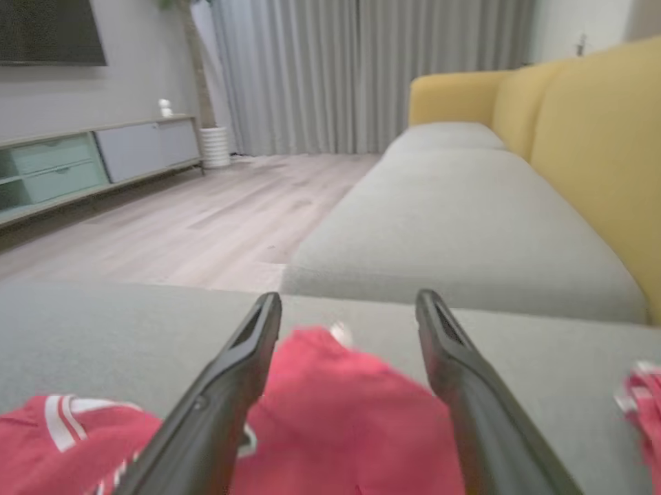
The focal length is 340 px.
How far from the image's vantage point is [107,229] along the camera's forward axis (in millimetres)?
1893

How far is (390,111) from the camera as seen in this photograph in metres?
3.34

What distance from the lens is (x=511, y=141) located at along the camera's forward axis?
153.0 centimetres

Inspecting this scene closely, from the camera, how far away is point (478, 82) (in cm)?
228.4

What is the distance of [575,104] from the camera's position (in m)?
0.90

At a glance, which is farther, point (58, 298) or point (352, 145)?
point (352, 145)

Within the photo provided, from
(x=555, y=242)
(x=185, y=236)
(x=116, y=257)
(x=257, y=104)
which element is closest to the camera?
(x=555, y=242)

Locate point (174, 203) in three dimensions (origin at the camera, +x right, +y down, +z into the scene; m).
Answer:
(-1.015, -0.286, 2.283)

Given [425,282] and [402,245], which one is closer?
[425,282]

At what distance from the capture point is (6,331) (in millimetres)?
377

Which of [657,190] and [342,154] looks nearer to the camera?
[657,190]

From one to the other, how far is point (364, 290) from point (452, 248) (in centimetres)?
15.6

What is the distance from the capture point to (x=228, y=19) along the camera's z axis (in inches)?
136.23

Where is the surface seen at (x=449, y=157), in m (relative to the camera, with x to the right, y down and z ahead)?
(0.415, -0.313, 1.189)

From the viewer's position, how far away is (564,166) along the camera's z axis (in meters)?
0.91

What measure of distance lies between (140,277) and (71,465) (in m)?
1.29

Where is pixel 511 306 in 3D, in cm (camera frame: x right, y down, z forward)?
(25.7, 8.3, 46.5)

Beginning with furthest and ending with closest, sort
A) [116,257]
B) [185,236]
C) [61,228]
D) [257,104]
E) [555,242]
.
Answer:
1. [257,104]
2. [61,228]
3. [185,236]
4. [116,257]
5. [555,242]

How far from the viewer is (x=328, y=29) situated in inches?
127.99

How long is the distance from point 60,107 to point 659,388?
2921 millimetres

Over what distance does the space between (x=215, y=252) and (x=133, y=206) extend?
1161 millimetres

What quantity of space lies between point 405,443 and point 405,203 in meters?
0.61

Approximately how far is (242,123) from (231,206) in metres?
2.06
